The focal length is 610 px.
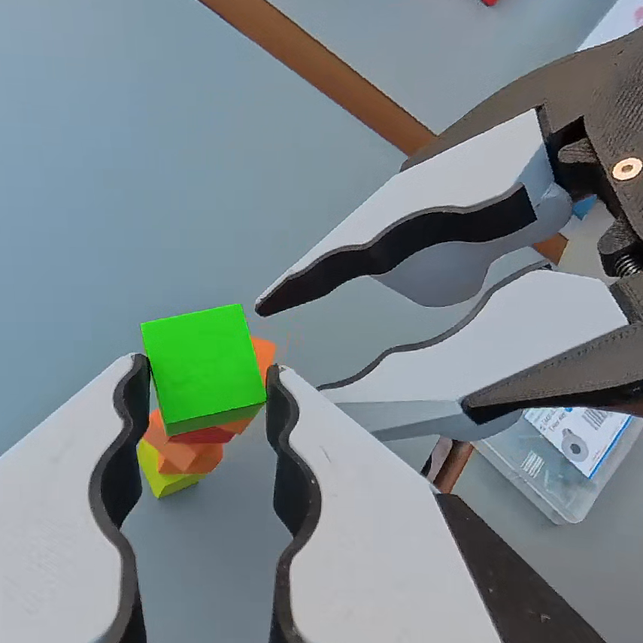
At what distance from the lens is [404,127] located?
48.9 cm

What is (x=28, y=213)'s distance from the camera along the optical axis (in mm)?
343

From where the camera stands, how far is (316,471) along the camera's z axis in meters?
0.098

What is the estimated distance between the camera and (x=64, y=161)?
0.371 m

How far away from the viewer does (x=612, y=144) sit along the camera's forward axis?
6.84 inches

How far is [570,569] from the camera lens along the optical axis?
362 mm

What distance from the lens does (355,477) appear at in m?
0.097

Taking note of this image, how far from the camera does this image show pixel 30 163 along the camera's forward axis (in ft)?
1.182
